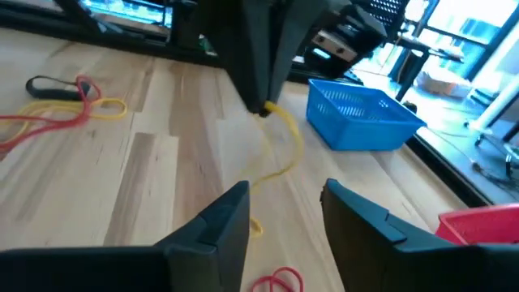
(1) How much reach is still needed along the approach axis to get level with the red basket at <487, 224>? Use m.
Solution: About 0.111 m.
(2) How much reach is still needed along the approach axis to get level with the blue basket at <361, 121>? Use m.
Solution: About 0.219 m.
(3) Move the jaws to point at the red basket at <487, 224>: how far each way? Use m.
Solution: 0.201 m to the right and 0.101 m down, then it's aligned.
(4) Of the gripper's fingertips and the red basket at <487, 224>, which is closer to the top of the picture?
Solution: The gripper's fingertips are nearer the top of the picture than the red basket at <487, 224>.
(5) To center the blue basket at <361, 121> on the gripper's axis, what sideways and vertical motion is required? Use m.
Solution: To line the gripper up with the blue basket at <361, 121> in its own frame, it should move 0.108 m to the right and 0.029 m down.
